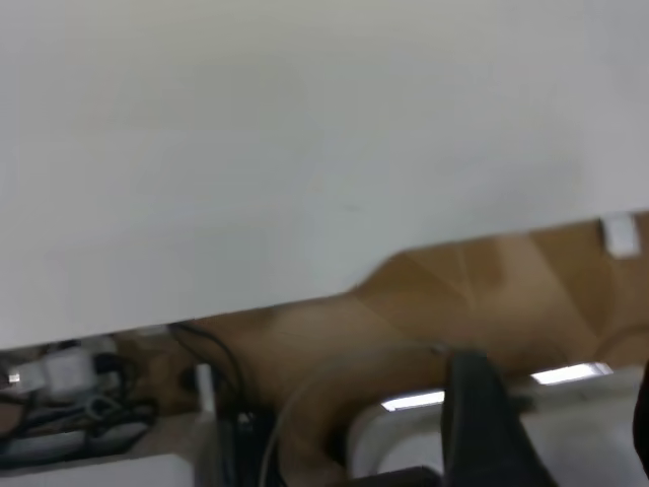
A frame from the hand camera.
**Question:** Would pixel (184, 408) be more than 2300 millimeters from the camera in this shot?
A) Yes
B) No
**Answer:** B) No

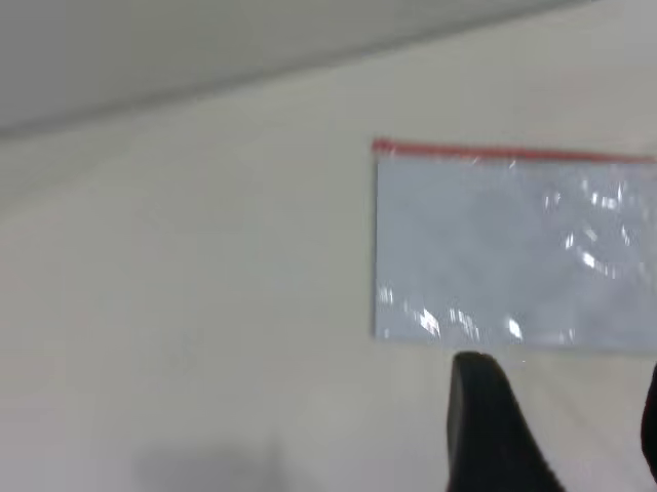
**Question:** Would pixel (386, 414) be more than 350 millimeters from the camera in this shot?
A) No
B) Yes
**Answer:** B) Yes

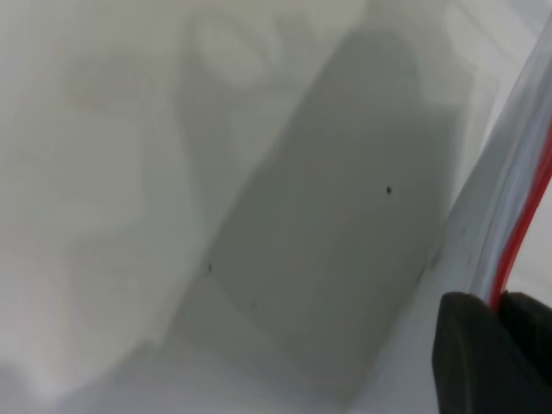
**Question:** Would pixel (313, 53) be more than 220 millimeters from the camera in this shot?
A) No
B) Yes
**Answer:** B) Yes

